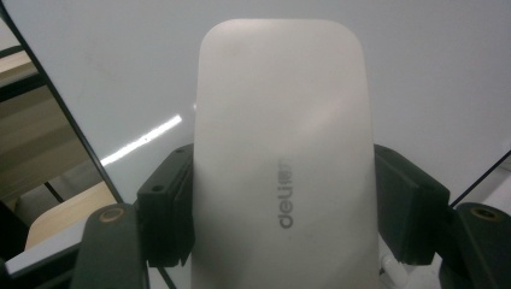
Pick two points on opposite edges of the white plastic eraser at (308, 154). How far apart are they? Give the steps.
Actual span ≈ 6.1 cm
Endpoints: (194, 154), (373, 154)
Apparent span = 373 − 194 = 179 px
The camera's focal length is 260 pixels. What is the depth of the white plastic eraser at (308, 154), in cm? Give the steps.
Distance from the camera = focal length × actual span / apparent span = 260 × 6.1 / 179 = 8.9 cm
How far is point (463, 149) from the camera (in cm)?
21.8
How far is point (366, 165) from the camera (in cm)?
9.0
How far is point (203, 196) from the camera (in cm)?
8.7
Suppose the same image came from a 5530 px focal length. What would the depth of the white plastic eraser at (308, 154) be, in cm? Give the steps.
Distance from the camera = focal length × actual span / apparent span = 5530 × 6.1 / 179 = 188.5 cm
